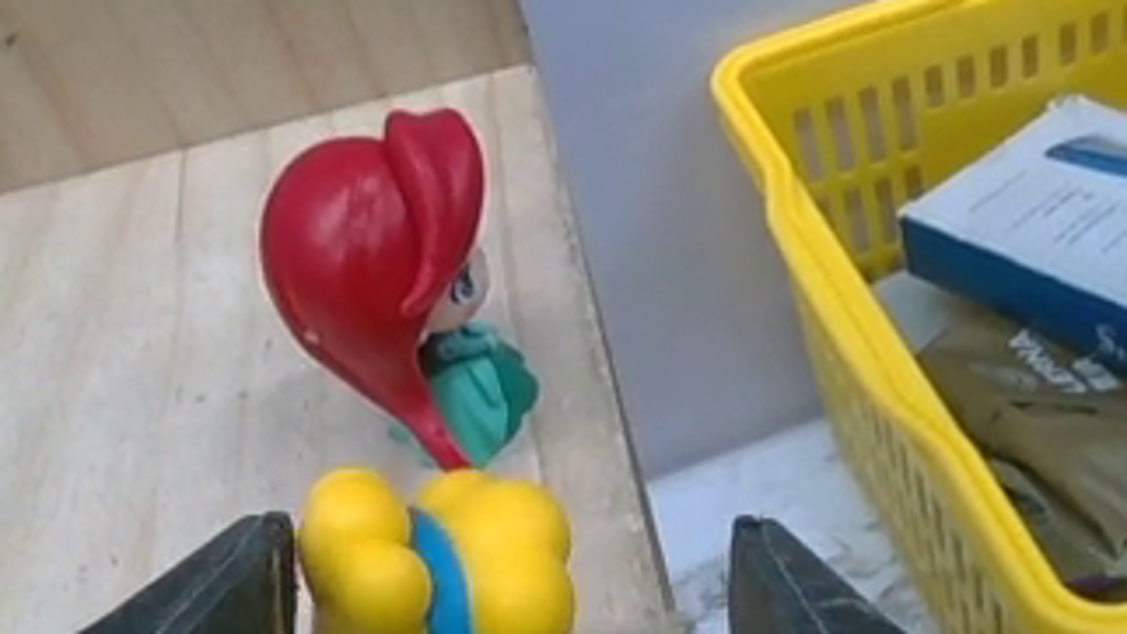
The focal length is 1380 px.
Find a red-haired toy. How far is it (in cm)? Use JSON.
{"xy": [372, 264], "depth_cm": 19.8}
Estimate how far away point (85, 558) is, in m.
0.225
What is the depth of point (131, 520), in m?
0.229
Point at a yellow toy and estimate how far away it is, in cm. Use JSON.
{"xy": [442, 597], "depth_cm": 14.9}
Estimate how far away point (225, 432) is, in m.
0.238
